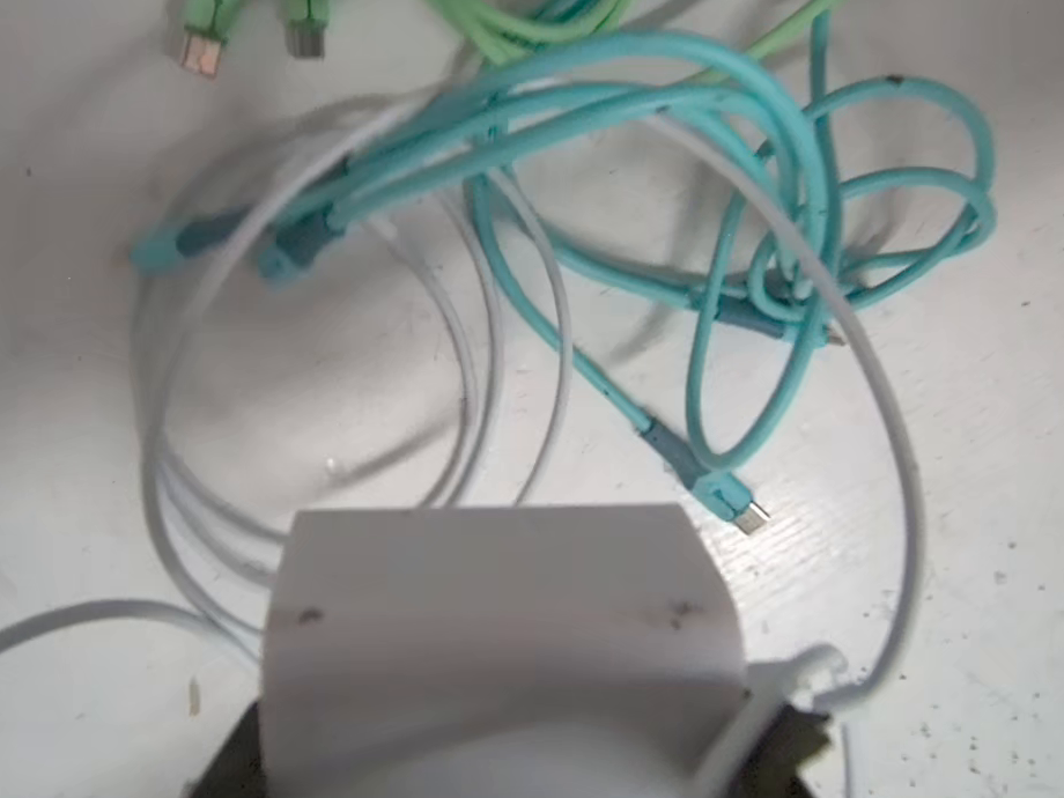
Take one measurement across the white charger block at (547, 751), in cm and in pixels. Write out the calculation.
Actual span ≈ 4.5 cm
Opposite edges: (263, 755), (706, 749)
Apparent span = √((706 - 263)² + (755 - 749)²) = 443 px
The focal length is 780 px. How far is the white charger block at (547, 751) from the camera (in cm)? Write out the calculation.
Distance from the camera = focal length × actual span / apparent span = 780 × 4.5 / 443 = 7.9 cm
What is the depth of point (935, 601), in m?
0.221
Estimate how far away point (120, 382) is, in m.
0.171
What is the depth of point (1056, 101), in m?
0.224
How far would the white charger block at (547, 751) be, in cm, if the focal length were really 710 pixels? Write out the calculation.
Distance from the camera = focal length × actual span / apparent span = 710 × 4.5 / 443 = 7.2 cm
